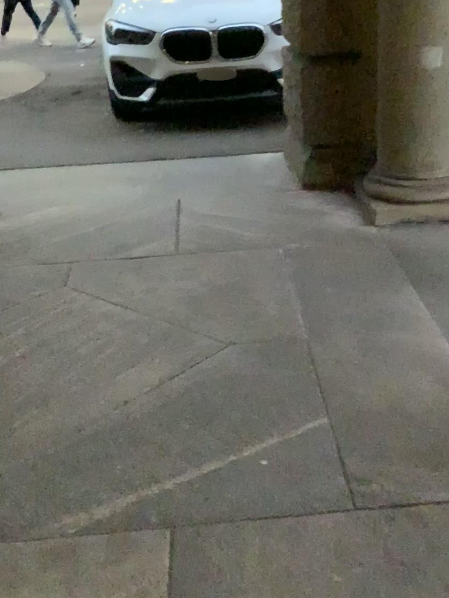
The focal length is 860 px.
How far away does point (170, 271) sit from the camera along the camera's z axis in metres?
3.85

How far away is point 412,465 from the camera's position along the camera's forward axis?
2.44 meters

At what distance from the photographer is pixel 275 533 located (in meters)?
2.22

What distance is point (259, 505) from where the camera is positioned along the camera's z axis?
2.32 metres

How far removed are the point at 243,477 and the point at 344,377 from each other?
633 mm

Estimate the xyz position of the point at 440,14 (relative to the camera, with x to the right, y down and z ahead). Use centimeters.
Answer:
(103, -136, 397)

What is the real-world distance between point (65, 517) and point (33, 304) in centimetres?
145

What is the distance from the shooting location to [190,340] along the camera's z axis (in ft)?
10.6

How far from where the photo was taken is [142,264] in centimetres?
395

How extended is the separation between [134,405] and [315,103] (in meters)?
2.58

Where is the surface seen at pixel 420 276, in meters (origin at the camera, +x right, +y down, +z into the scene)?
(0.84, -0.10, 3.66)

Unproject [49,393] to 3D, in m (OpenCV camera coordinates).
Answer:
(-0.58, 0.31, 2.94)

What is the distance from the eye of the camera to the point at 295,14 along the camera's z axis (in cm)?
462

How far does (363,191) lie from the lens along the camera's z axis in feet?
14.8

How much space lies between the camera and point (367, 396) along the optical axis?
2.78m
